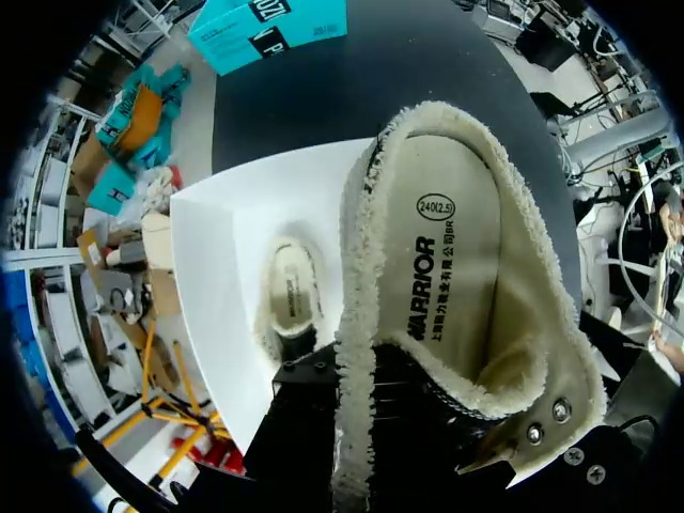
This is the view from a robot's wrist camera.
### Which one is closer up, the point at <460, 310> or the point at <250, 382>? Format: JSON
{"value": "point at <460, 310>"}

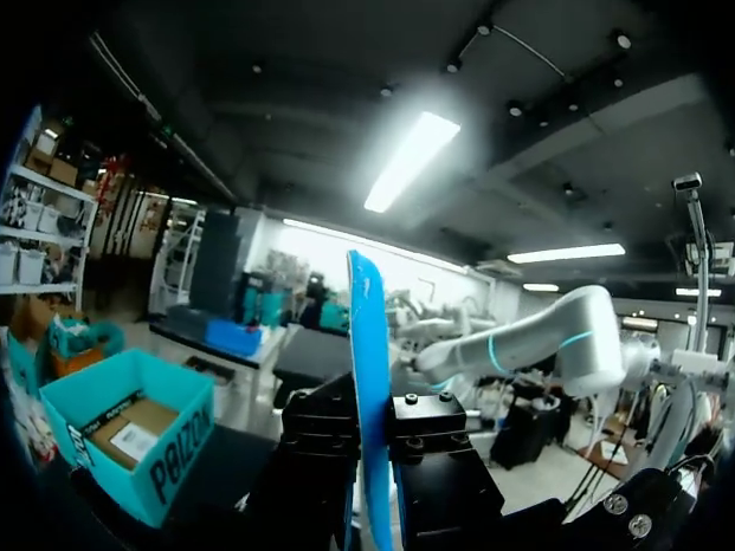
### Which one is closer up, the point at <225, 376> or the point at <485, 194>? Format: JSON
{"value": "point at <225, 376>"}

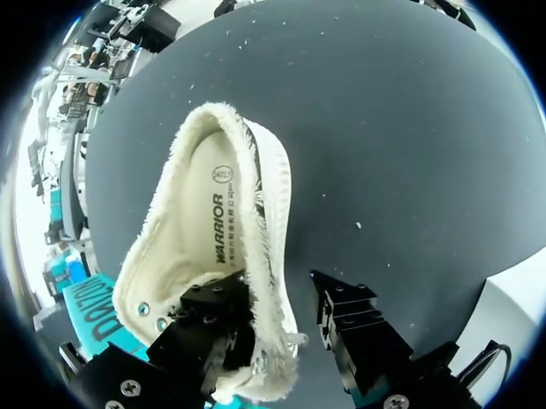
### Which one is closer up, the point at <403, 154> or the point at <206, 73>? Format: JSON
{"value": "point at <403, 154>"}

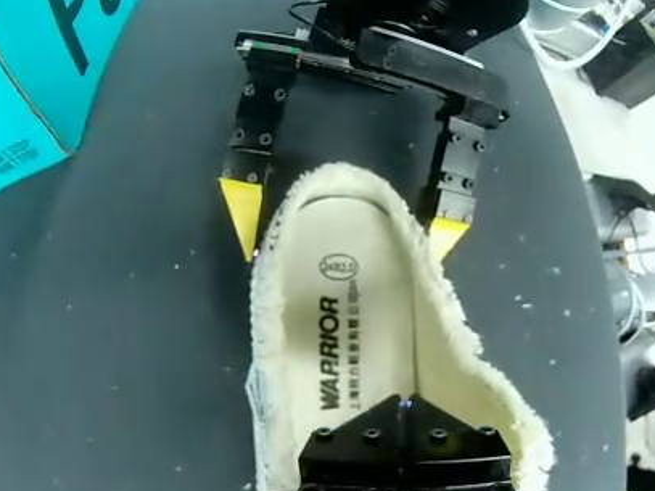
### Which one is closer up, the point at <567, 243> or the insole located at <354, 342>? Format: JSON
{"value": "insole located at <354, 342>"}

